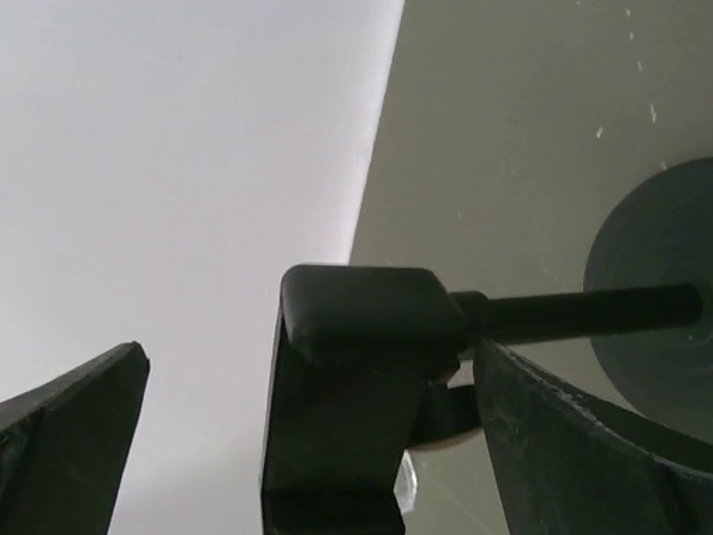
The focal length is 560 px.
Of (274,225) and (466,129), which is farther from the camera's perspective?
(274,225)

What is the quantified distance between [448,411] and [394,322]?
0.050m

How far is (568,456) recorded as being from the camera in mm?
98

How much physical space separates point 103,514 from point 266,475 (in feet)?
0.128

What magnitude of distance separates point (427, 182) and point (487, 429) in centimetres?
30.4

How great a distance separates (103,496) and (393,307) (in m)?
0.076

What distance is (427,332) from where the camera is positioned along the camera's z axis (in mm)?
118

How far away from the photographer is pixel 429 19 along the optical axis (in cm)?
41.8

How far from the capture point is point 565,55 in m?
0.300

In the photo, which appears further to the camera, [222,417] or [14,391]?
[222,417]

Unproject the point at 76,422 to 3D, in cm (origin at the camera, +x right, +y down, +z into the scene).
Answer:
(-5.4, 3.0, 10.3)

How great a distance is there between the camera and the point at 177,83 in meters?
0.433

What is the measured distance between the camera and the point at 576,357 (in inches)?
11.61

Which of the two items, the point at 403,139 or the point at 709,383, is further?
the point at 403,139

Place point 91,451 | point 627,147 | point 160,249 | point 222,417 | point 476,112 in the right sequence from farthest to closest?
point 222,417, point 160,249, point 476,112, point 627,147, point 91,451

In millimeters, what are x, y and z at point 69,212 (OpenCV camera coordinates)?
(-241, -46, 451)

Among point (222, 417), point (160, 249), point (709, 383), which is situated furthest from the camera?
point (222, 417)

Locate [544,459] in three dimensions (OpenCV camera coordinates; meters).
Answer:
(0.036, 0.037, 0.108)

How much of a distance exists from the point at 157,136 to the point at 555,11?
0.307 metres

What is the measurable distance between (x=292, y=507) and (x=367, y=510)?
19 millimetres

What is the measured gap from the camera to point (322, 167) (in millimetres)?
516

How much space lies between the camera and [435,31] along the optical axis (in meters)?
0.411

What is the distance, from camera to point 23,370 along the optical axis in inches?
19.97
